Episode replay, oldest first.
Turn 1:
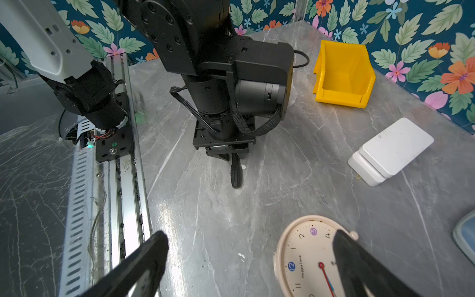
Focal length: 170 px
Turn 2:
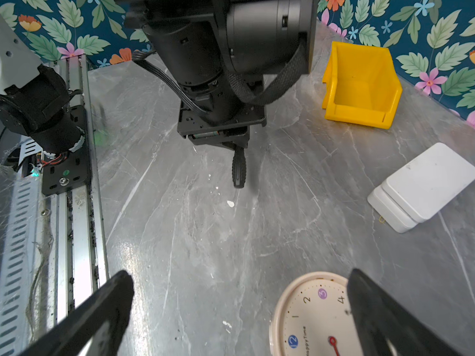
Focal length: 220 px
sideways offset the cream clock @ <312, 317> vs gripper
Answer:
right 8.9 cm
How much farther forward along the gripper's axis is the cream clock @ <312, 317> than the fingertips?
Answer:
7.9 cm
